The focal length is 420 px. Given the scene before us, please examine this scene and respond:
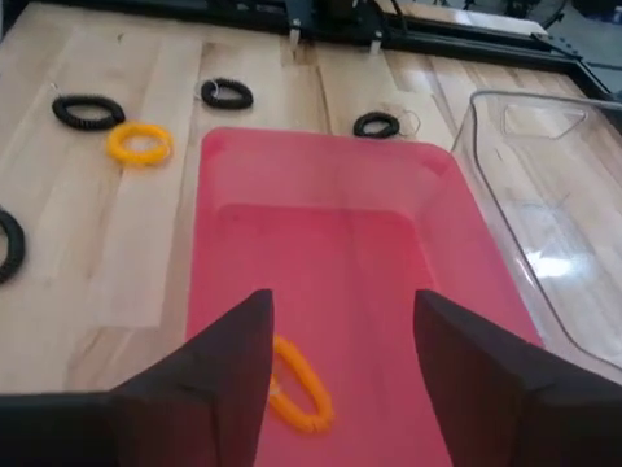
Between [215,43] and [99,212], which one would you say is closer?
[99,212]

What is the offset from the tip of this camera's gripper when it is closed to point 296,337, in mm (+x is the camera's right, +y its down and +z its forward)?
(-19, 49, 165)

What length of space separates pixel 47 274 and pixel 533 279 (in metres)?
0.36

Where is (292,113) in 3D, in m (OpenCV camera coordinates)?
(-0.019, -0.123, 0.430)

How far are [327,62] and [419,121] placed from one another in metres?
0.14

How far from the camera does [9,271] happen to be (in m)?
0.26

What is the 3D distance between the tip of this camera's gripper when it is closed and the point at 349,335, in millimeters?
181

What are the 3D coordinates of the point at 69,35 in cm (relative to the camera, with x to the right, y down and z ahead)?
(-26.1, -21.4, 44.7)

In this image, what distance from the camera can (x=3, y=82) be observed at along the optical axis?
38.0 cm

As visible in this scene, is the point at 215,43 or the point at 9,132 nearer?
the point at 9,132

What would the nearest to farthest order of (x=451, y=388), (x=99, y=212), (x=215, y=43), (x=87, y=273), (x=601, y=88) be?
1. (x=451, y=388)
2. (x=87, y=273)
3. (x=99, y=212)
4. (x=215, y=43)
5. (x=601, y=88)

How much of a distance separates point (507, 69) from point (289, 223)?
1.467 ft

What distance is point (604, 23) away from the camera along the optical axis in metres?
3.29

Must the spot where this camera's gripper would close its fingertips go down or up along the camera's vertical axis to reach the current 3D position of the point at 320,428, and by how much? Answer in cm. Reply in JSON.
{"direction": "down", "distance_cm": 9.3}

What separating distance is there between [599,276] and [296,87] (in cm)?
34.7

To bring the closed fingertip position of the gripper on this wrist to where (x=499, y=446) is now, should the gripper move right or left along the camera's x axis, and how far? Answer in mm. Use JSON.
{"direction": "right", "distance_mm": 22}

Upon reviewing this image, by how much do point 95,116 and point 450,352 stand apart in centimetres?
38.5

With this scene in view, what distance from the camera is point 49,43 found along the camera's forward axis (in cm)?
43.1

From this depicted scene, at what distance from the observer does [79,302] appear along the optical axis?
0.857 ft

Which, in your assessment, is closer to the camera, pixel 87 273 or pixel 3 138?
pixel 87 273

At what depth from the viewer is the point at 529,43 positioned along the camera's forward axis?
2.073 feet

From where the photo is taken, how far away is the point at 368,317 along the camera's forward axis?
0.965ft

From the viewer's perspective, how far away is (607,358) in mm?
309

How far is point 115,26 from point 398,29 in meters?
0.36

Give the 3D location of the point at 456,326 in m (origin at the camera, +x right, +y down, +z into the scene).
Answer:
(0.029, 0.018, 0.082)

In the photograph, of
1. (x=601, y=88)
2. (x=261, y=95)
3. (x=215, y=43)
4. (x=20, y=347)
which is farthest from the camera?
(x=601, y=88)

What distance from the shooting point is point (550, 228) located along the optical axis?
1.276 ft
